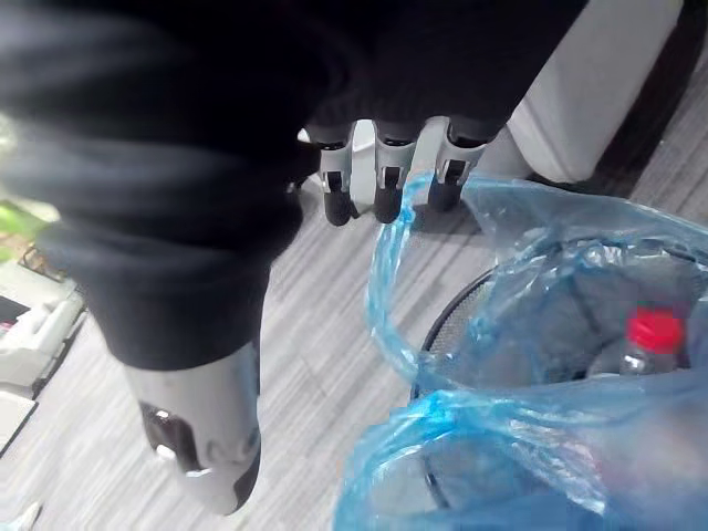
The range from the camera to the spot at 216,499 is 2.9 in.
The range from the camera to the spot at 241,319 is 2.4 in.
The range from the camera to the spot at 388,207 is 6.9 in.
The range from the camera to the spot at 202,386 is 2.4 in.
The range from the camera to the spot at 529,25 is 2.7 in.
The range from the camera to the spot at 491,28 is 2.5 in.
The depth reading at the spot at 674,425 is 4.6 in.
